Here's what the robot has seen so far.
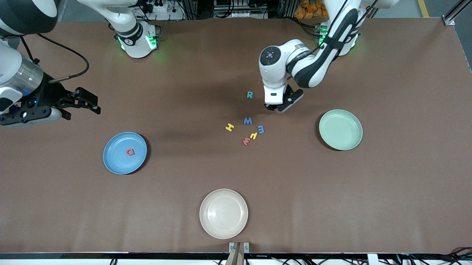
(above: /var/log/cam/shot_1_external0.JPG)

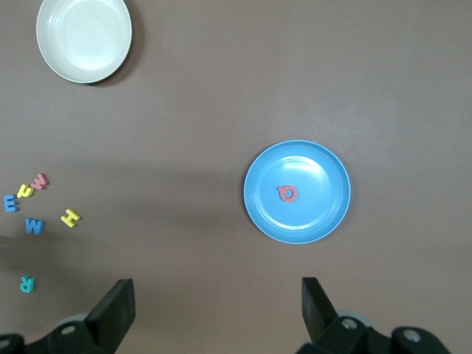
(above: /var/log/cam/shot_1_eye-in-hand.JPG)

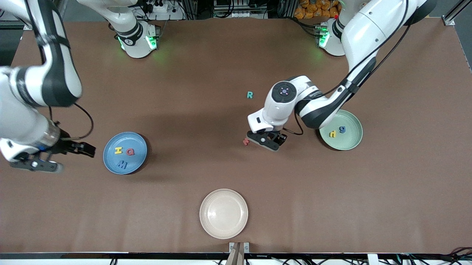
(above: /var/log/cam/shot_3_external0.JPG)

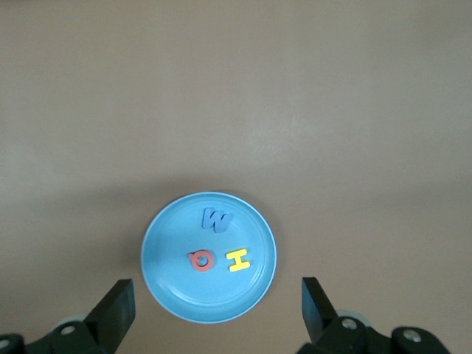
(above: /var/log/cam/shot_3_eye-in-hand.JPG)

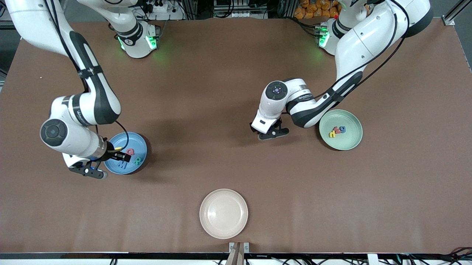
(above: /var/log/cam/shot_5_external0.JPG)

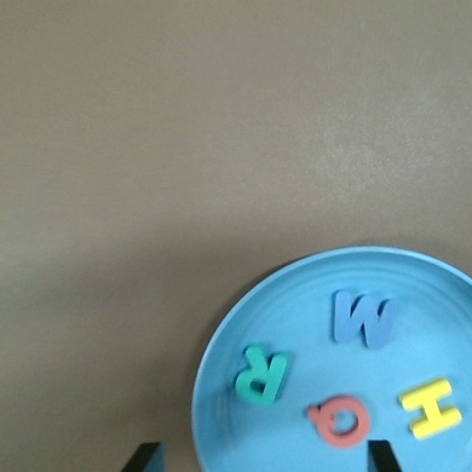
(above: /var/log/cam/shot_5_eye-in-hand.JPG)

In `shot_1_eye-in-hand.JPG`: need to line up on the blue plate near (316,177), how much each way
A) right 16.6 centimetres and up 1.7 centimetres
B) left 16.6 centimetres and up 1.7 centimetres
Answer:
A) right 16.6 centimetres and up 1.7 centimetres
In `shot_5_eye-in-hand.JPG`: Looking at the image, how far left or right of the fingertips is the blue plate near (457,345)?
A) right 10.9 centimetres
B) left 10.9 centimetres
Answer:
A) right 10.9 centimetres
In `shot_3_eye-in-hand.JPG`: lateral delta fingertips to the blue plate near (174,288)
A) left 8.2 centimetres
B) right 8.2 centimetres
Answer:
A) left 8.2 centimetres
